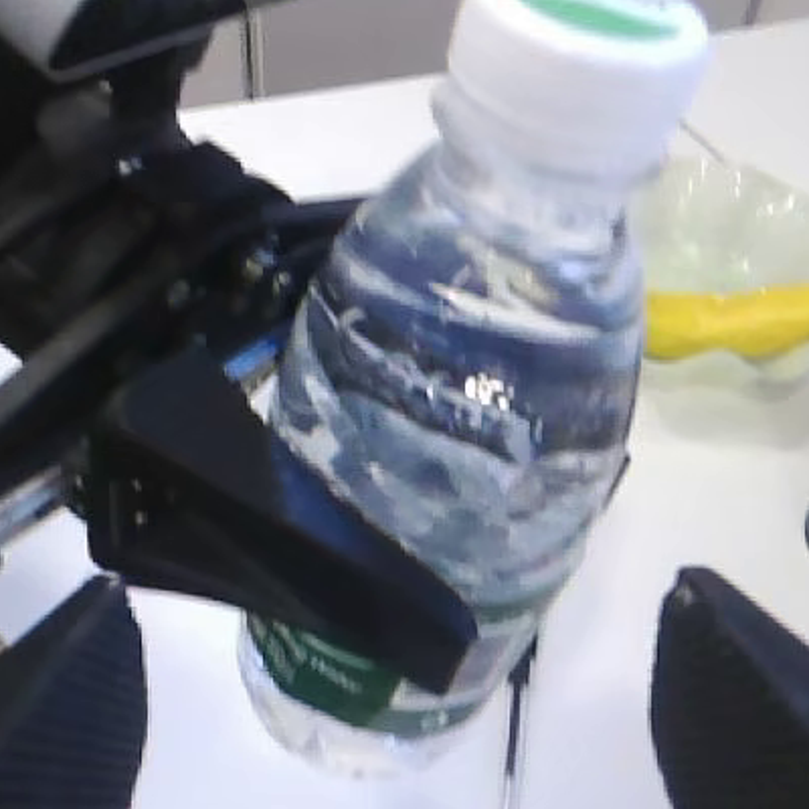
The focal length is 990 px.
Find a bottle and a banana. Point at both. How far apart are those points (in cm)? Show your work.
Bottle: pixel (464, 369), depth: about 18.7 cm
Banana: pixel (765, 318), depth: about 59.7 cm
Offset in the image plane: about 20.9 cm
Depth offset = 59.7 - 18.7 = 41.0 cm
Total distance = sqrt(offset in the image plane^2 + depth offset^2) = sqrt(20.9^2 + 41.0^2) = 46.0 cm
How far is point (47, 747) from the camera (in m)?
0.089
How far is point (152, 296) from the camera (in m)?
0.229
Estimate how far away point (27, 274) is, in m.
0.241
